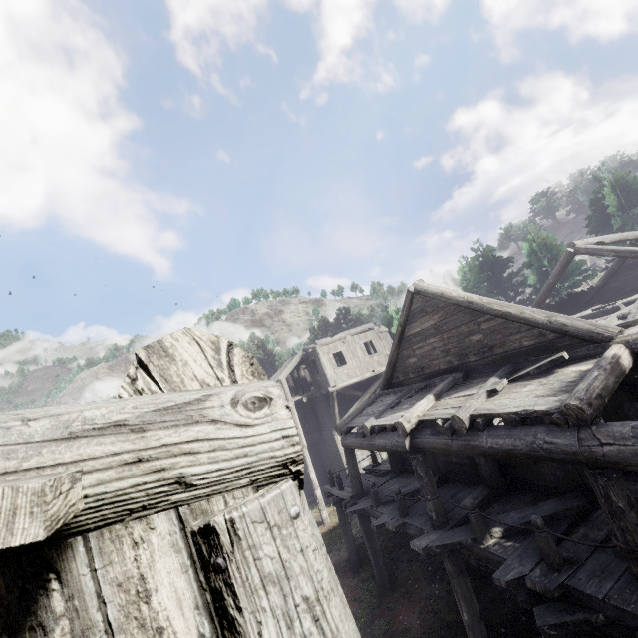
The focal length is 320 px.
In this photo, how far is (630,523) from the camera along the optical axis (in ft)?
14.2

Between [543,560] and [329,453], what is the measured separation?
1760 centimetres

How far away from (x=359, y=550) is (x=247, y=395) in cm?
1672

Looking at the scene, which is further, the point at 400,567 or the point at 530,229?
the point at 530,229

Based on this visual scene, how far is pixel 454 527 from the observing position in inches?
301

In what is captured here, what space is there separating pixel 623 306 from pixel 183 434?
58.2 ft

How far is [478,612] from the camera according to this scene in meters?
7.34

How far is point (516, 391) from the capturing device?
662 cm

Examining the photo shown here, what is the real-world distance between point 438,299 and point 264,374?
9.08 m

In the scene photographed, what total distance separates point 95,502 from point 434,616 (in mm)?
12347

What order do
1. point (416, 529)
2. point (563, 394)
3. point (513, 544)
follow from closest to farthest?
point (563, 394) → point (513, 544) → point (416, 529)

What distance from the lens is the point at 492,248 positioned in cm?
3300

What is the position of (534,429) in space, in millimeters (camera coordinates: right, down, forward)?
(3687, 1882, 5449)

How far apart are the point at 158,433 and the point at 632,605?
22.7ft

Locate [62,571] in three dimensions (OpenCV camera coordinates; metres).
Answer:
(-0.69, 0.68, 0.85)

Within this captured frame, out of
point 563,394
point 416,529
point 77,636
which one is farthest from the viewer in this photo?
point 416,529

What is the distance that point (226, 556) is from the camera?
0.91 meters

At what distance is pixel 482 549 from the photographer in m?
6.64

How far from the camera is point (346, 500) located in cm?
1216

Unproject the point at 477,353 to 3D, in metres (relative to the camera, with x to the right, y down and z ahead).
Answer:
(4.37, 0.95, 8.83)

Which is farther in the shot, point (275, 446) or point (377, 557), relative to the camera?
point (377, 557)

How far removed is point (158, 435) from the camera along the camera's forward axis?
983 millimetres

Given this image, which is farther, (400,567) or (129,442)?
(400,567)
